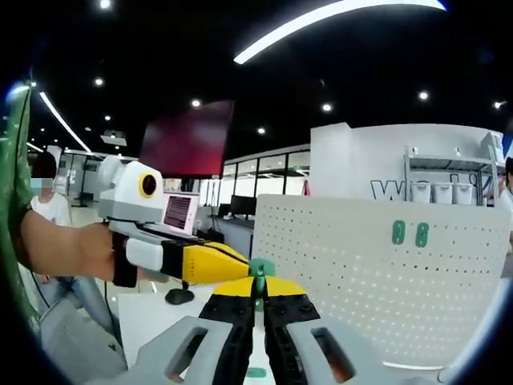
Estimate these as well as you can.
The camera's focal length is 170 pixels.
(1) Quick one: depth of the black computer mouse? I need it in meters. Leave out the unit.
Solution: 0.418
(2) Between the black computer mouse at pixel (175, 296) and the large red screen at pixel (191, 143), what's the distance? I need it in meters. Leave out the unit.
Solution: 0.599
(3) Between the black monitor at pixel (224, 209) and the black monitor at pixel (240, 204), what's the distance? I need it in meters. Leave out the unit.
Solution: 0.313
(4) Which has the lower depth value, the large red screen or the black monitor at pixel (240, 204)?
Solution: large red screen
